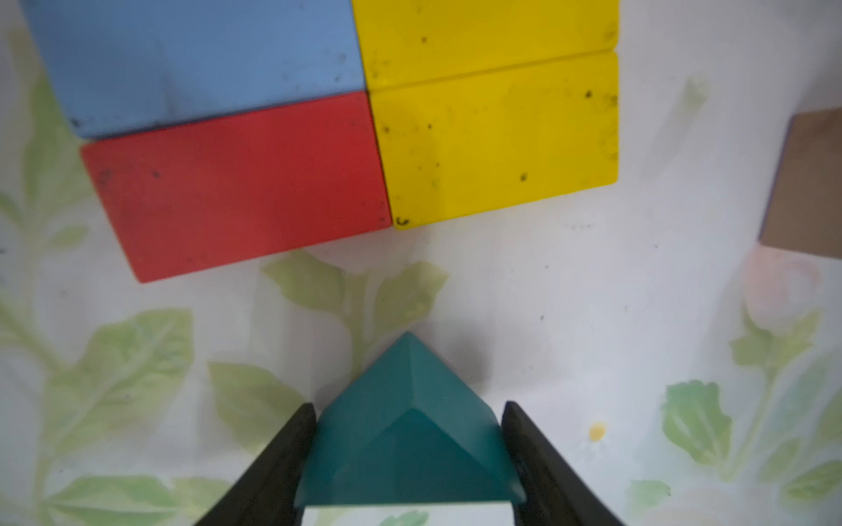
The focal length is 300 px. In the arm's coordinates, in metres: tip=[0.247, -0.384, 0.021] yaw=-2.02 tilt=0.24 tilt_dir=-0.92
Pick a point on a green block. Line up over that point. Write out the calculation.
Green block: pixel (408, 442)
Spot straight below the gripper: (412, 421)
Error right in the image ~ -0.003 m
Error up in the image ~ 0.015 m (measured in the arm's xy plane; from this camera angle, the point appears below the landing spot)
Image right, in the arm's axes = (cos(yaw), sin(yaw)) = (cos(-2.02), sin(-2.02)) = (-0.434, -0.901)
Image up, in the arm's axes = (-sin(yaw), cos(yaw)) = (0.901, -0.434)
Move = error right * image right + error up * image up = -0.003 * (-0.434, -0.901) + 0.015 * (0.901, -0.434) = (0.015, -0.004) m
New position = tip + move = (0.247, -0.384) + (0.015, -0.004) = (0.262, -0.388) m
Distance to move = sqrt(0.015**2 + (-0.004)**2) = 0.016 m
Already lined up (within 0.02 m)? 0.016 < 0.02, so yes
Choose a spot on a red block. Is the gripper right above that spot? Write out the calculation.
Red block: pixel (223, 190)
Spot straight below the gripper: (412, 421)
Error right in the image ~ -0.043 m
Error up in the image ~ 0.069 m
Image right, in the arm's axes = (cos(yaw), sin(yaw)) = (cos(-2.02), sin(-2.02)) = (-0.434, -0.901)
Image up, in the arm's axes = (-sin(yaw), cos(yaw)) = (0.901, -0.434)
Move = error right * image right + error up * image up = -0.043 * (-0.434, -0.901) + 0.069 * (0.901, -0.434) = (0.081, 0.009) m
New position = tip + move = (0.247, -0.384) + (0.081, 0.009) = (0.328, -0.375) m
Distance to move = sqrt(0.081**2 + 0.009**2) = 0.081 m
Lined up (within 0.02 m)? 0.081 >= 0.02, so no
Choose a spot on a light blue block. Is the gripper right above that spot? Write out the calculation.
Light blue block: pixel (147, 62)
Spot straight below the gripper: (412, 421)
Error right in the image ~ -0.055 m
Error up in the image ~ 0.093 m
Image right, in the arm's axes = (cos(yaw), sin(yaw)) = (cos(-2.02), sin(-2.02)) = (-0.434, -0.901)
Image up, in the arm's axes = (-sin(yaw), cos(yaw)) = (0.901, -0.434)
Move = error right * image right + error up * image up = -0.055 * (-0.434, -0.901) + 0.093 * (0.901, -0.434) = (0.108, 0.009) m
New position = tip + move = (0.247, -0.384) + (0.108, 0.009) = (0.355, -0.375) m
Distance to move = sqrt(0.108**2 + 0.009**2) = 0.108 m
Lined up (within 0.02 m)? 0.108 >= 0.02, so no
